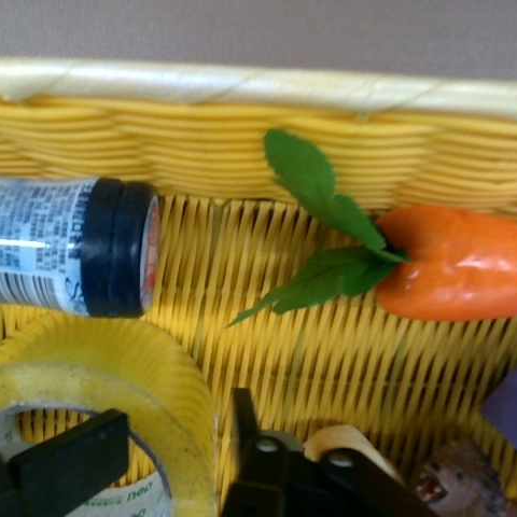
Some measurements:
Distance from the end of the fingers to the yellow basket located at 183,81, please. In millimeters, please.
approximately 121 mm

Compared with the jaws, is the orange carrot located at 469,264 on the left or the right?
right

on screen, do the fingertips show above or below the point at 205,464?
above

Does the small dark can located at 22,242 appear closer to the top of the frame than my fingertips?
yes

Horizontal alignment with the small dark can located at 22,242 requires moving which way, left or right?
left

